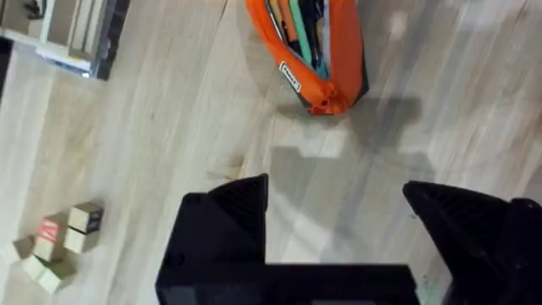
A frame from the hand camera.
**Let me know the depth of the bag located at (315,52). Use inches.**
About 12.3 inches

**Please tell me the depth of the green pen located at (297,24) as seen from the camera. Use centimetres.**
About 30.9 centimetres

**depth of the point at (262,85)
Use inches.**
About 15.8 inches

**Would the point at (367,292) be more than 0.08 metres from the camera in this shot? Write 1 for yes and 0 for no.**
1

